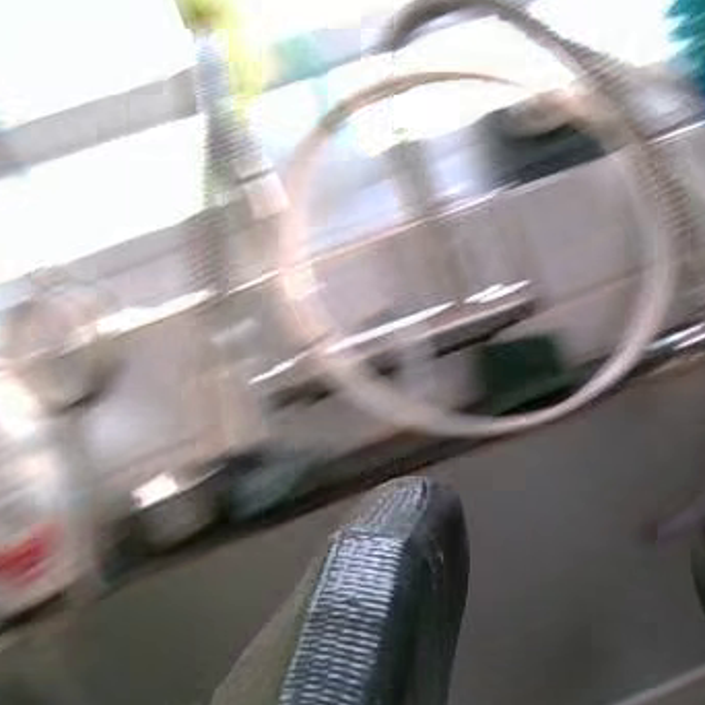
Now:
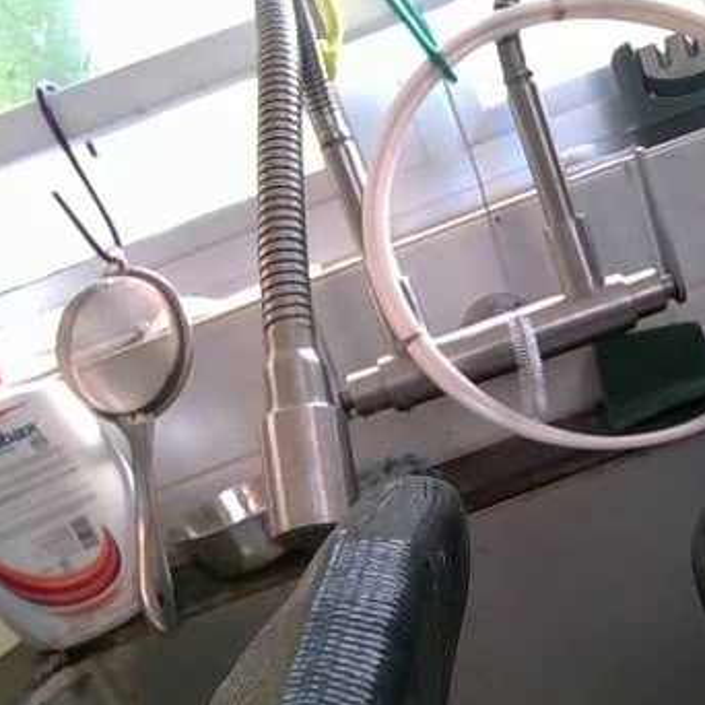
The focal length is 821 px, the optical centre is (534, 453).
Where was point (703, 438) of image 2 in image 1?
[560, 423]
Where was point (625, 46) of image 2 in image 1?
[486, 109]
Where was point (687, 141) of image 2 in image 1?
[539, 185]
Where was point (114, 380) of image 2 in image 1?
[52, 379]
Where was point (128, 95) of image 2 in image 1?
[63, 136]
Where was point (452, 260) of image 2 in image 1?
[348, 279]
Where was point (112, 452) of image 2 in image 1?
[48, 443]
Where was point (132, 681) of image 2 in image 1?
[67, 644]
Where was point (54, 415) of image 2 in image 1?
out of view
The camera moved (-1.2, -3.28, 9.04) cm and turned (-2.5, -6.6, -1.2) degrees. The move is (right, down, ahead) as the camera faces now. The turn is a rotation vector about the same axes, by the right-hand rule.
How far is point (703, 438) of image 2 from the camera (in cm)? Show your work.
In image 1: (560, 423)
Lens distortion: small
Without the rotation = (560, 423) rotated by (2.5, 6.6, 1.2) degrees = (657, 388)
Shift in y = 388 - 438 = -50 px
Pixels from centre = 388 - 453 = -65 px
Depth = (focal length * move down - pixels from centre * move ahead) / shift = (821 * (-3.28) - (-65) * 9.04) / (-50) = (-2692.88 - (-587.6)) / (-50) = -2105.28 / (-50) = 42.1 cm
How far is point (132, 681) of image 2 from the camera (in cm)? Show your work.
In image 1: (67, 644)
Lens distortion: small
Without the rotation = (67, 644) rotated by (2.5, 6.6, 1.2) degrees = (185, 589)
Shift in y = 589 - 681 = -92 px
Pixels from centre = 589 - 453 = 136 px
Depth = (focal length * move down - pixels from centre * move ahead) / shift = (821 * (-3.28) - 136 * 9.04) / (-92) = (-2692.88 - 1229.44) / (-92) = -3922.32 / (-92) = 42.6 cm
